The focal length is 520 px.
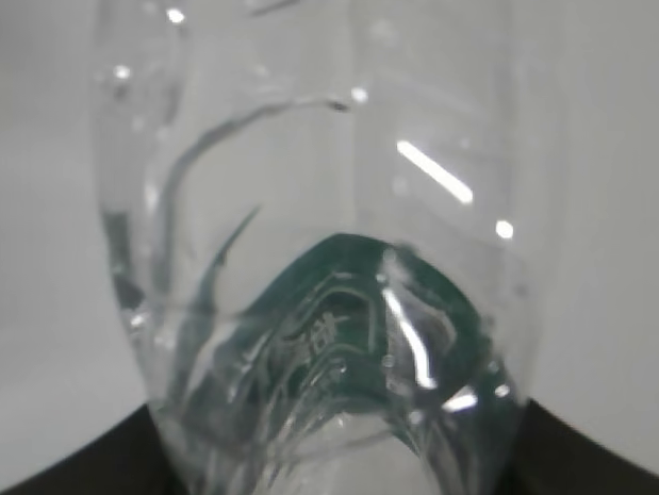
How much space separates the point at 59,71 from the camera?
9.03 inches

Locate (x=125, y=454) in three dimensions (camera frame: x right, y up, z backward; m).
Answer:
(-0.027, -0.027, -0.071)

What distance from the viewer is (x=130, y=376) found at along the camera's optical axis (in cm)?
32.3

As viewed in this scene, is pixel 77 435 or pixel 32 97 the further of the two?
pixel 77 435

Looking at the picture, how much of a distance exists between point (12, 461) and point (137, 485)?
0.235 meters

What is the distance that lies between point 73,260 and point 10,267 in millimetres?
34

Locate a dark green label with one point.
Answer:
(361,303)

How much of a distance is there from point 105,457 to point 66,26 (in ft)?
0.715

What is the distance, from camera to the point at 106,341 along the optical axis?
29.6 cm

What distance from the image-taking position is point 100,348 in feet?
0.958

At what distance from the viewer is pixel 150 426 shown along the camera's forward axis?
7.9cm

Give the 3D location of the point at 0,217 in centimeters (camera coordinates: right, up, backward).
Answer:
(-13.5, 1.2, -21.9)

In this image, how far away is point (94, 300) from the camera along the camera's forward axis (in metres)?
0.280

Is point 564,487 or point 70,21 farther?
point 70,21

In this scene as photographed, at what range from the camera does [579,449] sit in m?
0.071

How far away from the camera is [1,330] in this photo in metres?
0.230

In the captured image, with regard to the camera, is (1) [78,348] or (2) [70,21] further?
(1) [78,348]

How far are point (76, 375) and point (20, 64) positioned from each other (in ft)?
0.510
